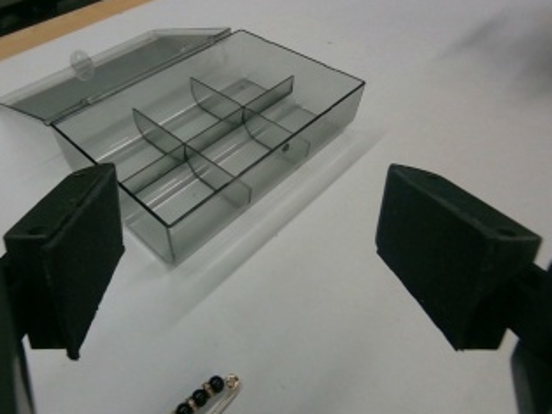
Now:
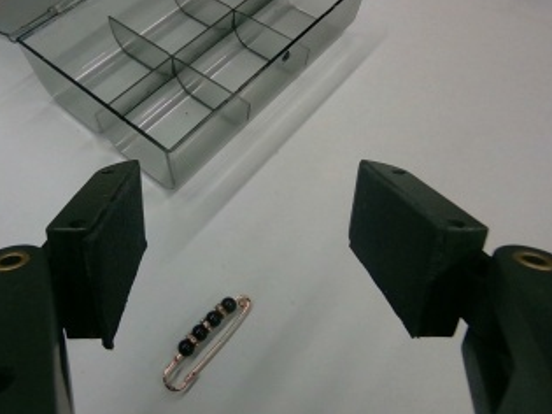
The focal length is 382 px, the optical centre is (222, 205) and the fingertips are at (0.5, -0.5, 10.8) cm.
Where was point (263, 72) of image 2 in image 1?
[265, 160]
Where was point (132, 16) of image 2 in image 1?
[154, 109]
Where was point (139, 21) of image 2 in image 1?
[160, 114]
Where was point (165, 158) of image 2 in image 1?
[166, 233]
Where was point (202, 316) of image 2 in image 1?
[188, 394]
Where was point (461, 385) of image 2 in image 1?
out of view
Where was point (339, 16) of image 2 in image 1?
[338, 115]
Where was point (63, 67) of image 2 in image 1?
[87, 149]
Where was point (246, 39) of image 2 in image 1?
[254, 132]
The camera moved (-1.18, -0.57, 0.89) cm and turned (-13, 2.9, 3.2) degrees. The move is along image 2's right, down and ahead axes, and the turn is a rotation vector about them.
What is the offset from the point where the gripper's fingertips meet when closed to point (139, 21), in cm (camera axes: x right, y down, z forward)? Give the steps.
In image 1: (160, 114)
Lens distortion: small
Corrected for the turn = (160, 114) rotated by (13, -2.9, -3.2) degrees = (126, 19)
Disparity in x = 126 - 139 = -13 px
Pixels from centre = 126 - 222 = -96 px
Depth = (focal length × move right - pixels from centre × move ahead) / disparity = (382 × (-1.18) - (-96) × 0.89) / (-13) = (-450.76 - (-85.44)) / (-13) = -365.32 / (-13) = 28.1 cm
Right of the camera = (x - centre x) × depth / focal length = (139 - 222) × 28.1 / 382 = -6.1 cm
Down from the camera = (y - centre y) × depth / focal length = (21 - 205) × 28.1 / 382 = -13.5 cm
From the fingertips = (right, down, depth) - fingertips = (-6.1, -13.5, 28.1) - (0.5, -0.5, 10.8) = (-6.6, -13.0, 17.3) cm
Between the fingers? no
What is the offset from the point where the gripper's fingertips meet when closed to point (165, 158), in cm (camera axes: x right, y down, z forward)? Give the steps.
In image 1: (166, 233)
Lens distortion: small
Corrected for the turn = (166, 233) rotated by (13, -2.9, -3.2) degrees = (145, 149)
Disparity in x = 145 - 165 = -20 px
Pixels from centre = 145 - 222 = -77 px
Depth = (focal length × move right - pixels from centre × move ahead) / disparity = (382 × (-1.18) - (-77) × 0.89) / (-20) = (-450.76 - (-68.53)) / (-20) = -382.23 / (-20) = 19.1 cm
Right of the camera = (x - centre x) × depth / focal length = (165 - 222) × 19.1 / 382 = -2.9 cm
Down from the camera = (y - centre y) × depth / focal length = (158 - 205) × 19.1 / 382 = -2.4 cm
From the fingertips = (right, down, depth) - fingertips = (-2.9, -2.4, 19.1) - (0.5, -0.5, 10.8) = (-3.4, -1.9, 8.3) cm
Between the fingers? no
